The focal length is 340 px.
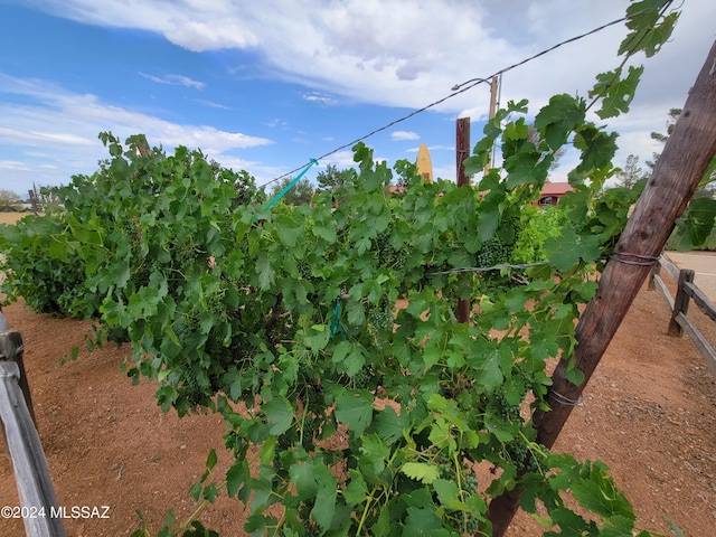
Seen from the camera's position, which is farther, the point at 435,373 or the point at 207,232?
the point at 207,232

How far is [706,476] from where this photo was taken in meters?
2.70

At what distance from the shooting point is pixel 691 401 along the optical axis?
3656 mm

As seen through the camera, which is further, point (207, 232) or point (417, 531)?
point (207, 232)

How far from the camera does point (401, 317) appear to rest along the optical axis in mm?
1377

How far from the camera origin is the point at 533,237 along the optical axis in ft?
19.1

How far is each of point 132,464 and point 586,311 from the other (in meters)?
3.28

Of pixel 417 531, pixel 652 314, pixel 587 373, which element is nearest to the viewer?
pixel 417 531

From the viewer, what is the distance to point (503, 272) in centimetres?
121

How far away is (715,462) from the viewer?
2.81m

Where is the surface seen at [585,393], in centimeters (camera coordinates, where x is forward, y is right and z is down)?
(378, 250, 137)

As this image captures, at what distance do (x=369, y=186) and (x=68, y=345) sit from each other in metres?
5.41

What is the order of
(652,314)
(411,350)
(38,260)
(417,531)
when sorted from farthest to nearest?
(652,314)
(38,260)
(411,350)
(417,531)

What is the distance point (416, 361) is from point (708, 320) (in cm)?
771

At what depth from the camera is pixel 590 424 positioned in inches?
129

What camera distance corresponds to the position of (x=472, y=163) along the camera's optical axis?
48.6 inches

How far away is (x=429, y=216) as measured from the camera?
1.30m

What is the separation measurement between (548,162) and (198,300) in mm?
1384

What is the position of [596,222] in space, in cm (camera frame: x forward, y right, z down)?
(105, 73, -14)

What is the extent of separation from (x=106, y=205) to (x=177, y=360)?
166 cm

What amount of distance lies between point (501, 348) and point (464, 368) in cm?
21

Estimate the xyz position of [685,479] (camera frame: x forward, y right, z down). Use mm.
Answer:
(2660, 2525, 1627)

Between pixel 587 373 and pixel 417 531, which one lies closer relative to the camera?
pixel 417 531
